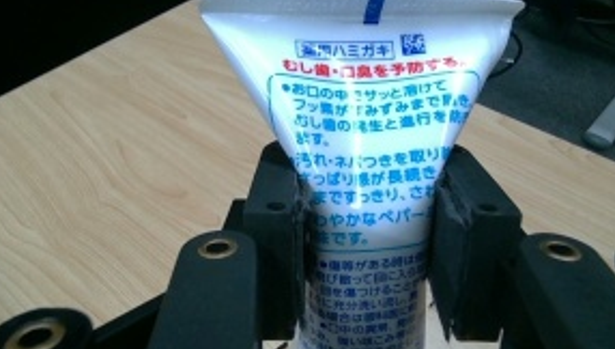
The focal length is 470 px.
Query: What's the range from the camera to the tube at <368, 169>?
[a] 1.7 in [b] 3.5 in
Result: [b]
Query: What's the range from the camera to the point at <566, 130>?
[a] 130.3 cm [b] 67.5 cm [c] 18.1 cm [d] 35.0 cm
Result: [a]
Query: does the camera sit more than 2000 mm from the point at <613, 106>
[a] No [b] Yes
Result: [a]
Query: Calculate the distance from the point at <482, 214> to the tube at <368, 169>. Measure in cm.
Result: 2.3 cm
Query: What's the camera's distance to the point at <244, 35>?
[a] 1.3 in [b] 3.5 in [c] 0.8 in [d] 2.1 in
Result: [b]
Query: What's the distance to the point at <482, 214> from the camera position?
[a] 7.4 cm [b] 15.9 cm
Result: [a]
